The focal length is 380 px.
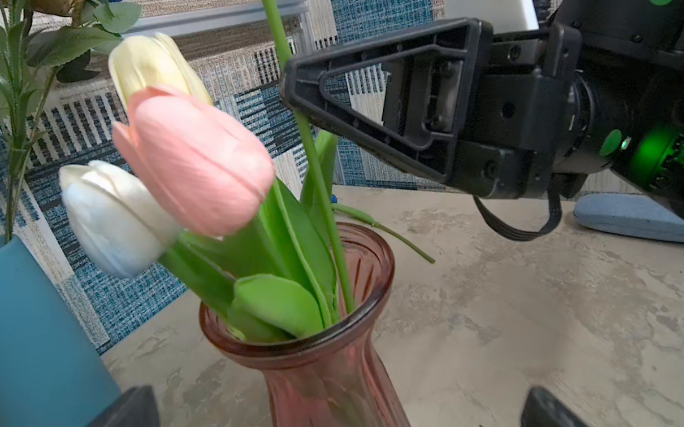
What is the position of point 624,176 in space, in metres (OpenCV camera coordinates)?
(0.165, -0.021, 0.225)

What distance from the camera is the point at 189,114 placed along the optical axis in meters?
0.101

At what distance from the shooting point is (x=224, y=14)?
617mm

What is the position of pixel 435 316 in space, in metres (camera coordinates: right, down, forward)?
(0.110, 0.113, 0.464)

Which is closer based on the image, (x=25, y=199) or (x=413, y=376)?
(x=413, y=376)

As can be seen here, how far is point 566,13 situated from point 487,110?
94mm

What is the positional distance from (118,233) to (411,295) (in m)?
0.419

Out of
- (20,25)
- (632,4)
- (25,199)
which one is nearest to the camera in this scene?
(632,4)

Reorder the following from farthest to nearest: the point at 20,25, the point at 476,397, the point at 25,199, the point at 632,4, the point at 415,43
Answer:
the point at 25,199 > the point at 476,397 > the point at 20,25 > the point at 632,4 > the point at 415,43

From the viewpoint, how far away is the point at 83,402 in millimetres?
388

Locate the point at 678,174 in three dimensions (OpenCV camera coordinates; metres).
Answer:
(0.178, -0.020, 0.205)

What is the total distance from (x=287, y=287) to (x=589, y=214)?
1.754 ft

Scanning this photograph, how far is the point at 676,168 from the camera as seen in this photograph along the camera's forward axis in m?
0.204

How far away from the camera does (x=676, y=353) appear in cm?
35.9

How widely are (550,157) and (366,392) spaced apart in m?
0.138

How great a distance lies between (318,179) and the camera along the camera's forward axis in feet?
0.604

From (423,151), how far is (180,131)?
4.12 inches

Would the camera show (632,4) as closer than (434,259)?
Yes

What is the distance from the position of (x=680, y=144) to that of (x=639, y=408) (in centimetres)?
23.1

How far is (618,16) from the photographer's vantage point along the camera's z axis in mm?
186

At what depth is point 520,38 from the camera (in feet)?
0.512

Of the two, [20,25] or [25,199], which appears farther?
[25,199]

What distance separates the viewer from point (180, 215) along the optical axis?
0.106m
